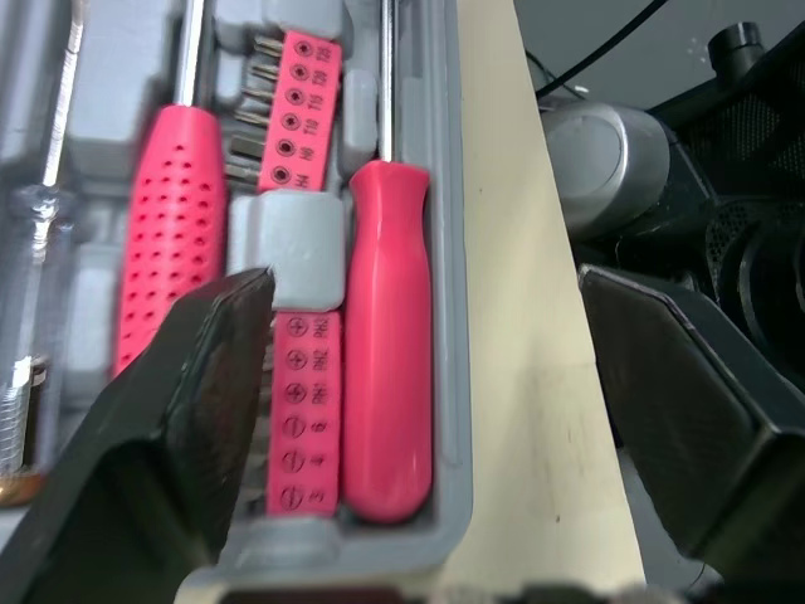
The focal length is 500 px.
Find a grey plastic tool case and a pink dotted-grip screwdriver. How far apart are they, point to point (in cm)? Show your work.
Grey plastic tool case: at (130, 43), depth: about 11.9 cm
Pink dotted-grip screwdriver: at (386, 334), depth: about 11.2 cm
Gap in the image plane: about 9.4 cm
Depth gap = 11.9 - 11.2 = 0.7 cm
Total distance = sqrt(gap in the image plane^2 + depth gap^2) = sqrt(9.4^2 + 0.7^2) = 9.4 cm
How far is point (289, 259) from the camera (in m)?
0.114
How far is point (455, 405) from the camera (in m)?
0.116
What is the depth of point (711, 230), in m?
0.267
